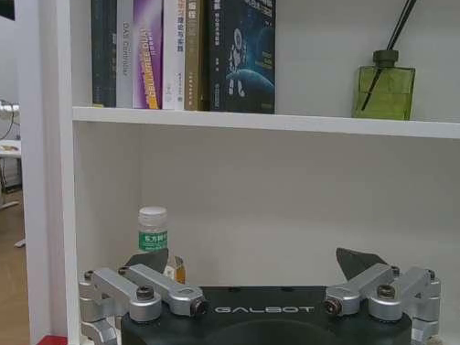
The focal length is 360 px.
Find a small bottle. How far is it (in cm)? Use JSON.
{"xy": [384, 90], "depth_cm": 58.6}
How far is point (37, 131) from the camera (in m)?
0.707
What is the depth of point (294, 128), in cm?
41.5
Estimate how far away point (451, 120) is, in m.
0.460
